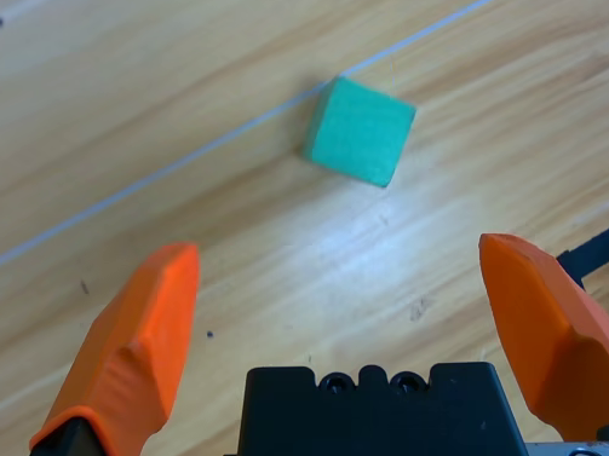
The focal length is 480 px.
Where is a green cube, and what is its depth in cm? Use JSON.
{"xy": [358, 126], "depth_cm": 21.6}
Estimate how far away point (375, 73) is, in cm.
25.4
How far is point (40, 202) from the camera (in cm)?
24.0
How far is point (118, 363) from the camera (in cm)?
9.2
